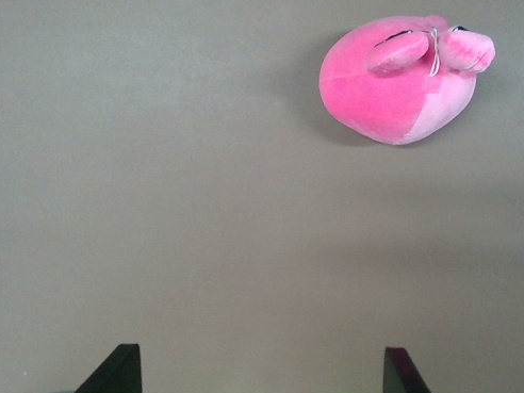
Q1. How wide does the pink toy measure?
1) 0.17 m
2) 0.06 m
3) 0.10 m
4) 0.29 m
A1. 1) 0.17 m

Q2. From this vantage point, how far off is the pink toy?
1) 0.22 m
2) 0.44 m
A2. 2) 0.44 m

